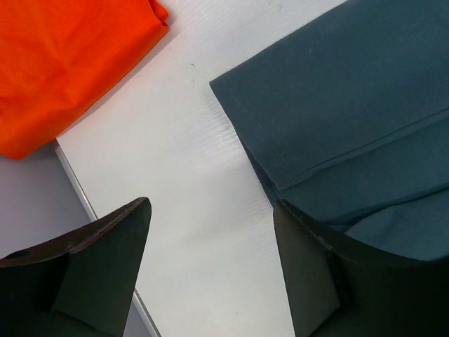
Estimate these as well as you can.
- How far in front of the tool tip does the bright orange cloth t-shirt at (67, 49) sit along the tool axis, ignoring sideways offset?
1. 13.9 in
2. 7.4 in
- 2
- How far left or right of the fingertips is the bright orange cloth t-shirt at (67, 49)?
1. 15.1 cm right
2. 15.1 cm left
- 2
